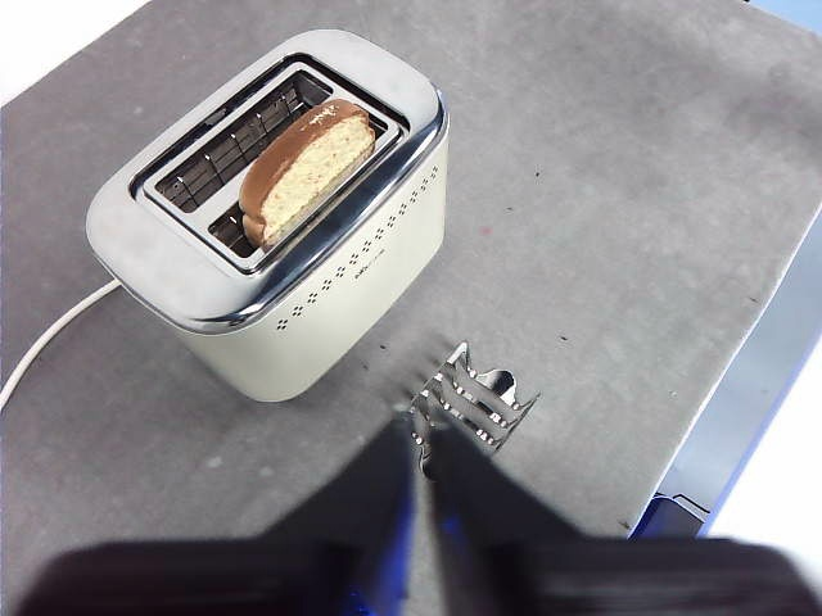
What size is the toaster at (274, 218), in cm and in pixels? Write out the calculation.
Actual span ≈ 25.2 cm
Edge pixels: (170, 323), (420, 73)
Span in the image = √((420 - 170)² + (323 - 73)²) = 354 px
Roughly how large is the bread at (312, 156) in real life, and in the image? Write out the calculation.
Actual span ≈ 10.9 cm
Edge pixels: (243, 220), (363, 110)
Span in the image = √((363 - 243)² + (220 - 110)²) = 163 px
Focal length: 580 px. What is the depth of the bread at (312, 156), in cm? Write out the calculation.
Depth = focal length × actual span / span in the image = 580 × 10.9 / 163 = 38.8 cm
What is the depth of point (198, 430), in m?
0.506
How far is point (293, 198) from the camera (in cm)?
37.1
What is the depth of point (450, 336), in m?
0.540
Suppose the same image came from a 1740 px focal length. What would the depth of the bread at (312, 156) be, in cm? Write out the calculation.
Depth = focal length × actual span / span in the image = 1740 × 10.9 / 163 = 116.4 cm
